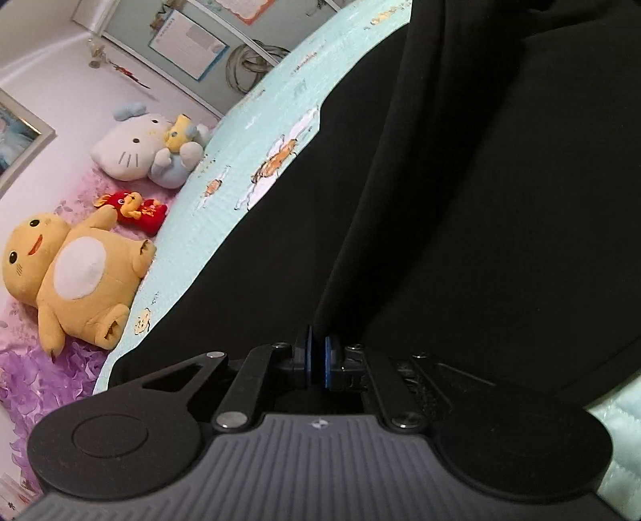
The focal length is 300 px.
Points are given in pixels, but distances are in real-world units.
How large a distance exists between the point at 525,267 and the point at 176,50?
2875 millimetres

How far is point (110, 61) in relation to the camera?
1578mm

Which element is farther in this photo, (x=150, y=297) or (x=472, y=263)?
(x=150, y=297)

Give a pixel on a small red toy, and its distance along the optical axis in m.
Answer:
[136,211], 1.140 m

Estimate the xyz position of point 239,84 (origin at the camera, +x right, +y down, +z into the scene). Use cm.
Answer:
(-73.2, -156.3, 219.5)

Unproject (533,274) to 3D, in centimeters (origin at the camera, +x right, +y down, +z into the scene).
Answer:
(7.9, 0.4, 9.2)

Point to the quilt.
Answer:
(224, 209)

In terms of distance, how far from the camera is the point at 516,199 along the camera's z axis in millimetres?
103

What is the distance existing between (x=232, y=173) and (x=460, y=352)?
1.970 ft

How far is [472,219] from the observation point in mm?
114

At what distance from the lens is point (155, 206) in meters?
1.23

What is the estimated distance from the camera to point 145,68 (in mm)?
1899

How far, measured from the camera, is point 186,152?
1.28 metres

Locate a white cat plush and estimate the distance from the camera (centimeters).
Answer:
(128, 152), 115.7 centimeters

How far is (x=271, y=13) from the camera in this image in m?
1.70

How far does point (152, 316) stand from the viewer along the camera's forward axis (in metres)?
0.57

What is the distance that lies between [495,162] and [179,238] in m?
0.74

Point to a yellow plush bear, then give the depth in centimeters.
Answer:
(76, 276), 72.6 centimeters

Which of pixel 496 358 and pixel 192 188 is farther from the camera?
pixel 192 188

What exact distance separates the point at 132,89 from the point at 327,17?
1.65 m

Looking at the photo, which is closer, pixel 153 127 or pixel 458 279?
pixel 458 279
